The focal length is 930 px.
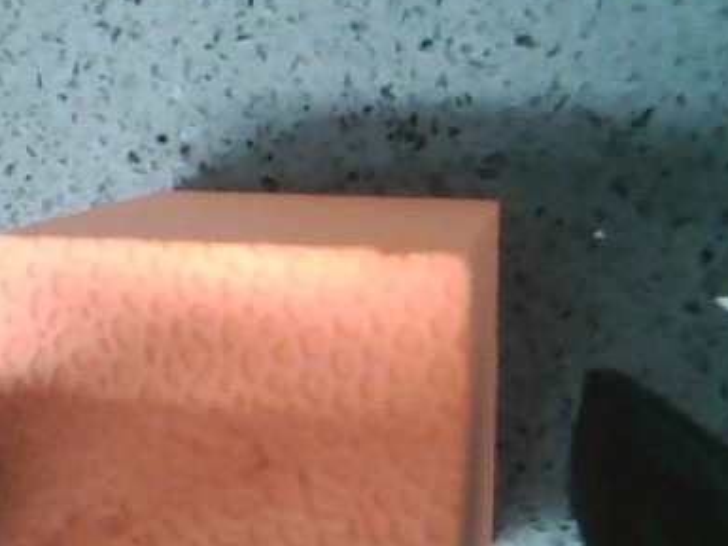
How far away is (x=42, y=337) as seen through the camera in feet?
0.357

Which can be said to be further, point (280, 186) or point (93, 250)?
point (280, 186)

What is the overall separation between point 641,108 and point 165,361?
88 mm

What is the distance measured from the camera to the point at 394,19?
157 millimetres

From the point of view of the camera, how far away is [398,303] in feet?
0.330

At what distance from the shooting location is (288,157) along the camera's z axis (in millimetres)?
164

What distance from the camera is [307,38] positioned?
0.160 m

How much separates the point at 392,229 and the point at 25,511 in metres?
0.057

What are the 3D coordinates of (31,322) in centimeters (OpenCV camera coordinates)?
(-4.0, 0.6, 10.9)

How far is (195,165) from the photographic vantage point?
6.60 inches

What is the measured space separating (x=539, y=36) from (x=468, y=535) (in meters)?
0.082

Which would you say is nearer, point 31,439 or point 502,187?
point 31,439

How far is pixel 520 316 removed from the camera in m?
0.160

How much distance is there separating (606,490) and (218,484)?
44mm

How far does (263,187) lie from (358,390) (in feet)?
0.233

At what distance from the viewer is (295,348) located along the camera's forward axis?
4.07 inches

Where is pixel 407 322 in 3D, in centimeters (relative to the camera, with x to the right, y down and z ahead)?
(0.5, 0.5, 10.1)

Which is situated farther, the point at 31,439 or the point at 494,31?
the point at 494,31

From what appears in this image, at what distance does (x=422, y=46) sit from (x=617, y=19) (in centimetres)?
3.1

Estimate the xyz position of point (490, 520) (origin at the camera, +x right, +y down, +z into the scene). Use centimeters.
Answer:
(2.0, 4.0, 16.0)

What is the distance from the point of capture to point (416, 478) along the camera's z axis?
0.337 feet
